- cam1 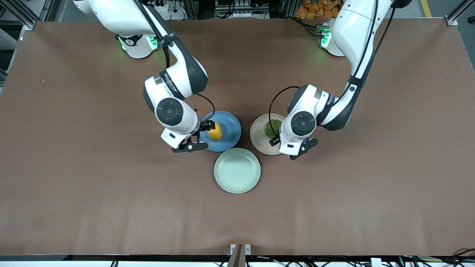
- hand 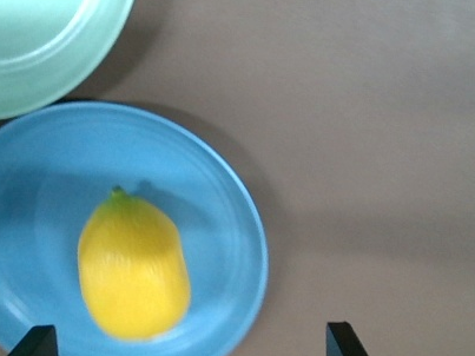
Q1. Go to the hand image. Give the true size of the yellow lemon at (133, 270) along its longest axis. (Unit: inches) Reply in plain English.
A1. Maybe 3 inches.

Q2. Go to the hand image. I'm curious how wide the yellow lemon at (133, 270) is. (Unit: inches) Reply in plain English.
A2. The yellow lemon at (133, 270): about 2 inches.

